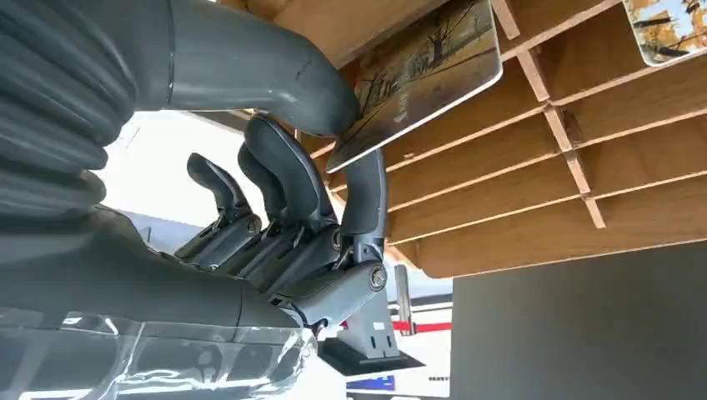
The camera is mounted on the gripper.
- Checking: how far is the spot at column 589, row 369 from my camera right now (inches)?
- 8.3 in.
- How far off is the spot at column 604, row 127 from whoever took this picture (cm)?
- 12.7 cm.
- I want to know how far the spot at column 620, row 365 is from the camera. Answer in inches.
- 8.0 in.
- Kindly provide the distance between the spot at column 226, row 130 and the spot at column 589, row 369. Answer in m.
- 0.281 m.
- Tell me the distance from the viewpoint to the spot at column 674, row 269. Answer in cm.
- 21.2 cm.
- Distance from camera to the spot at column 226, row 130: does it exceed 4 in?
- Yes.
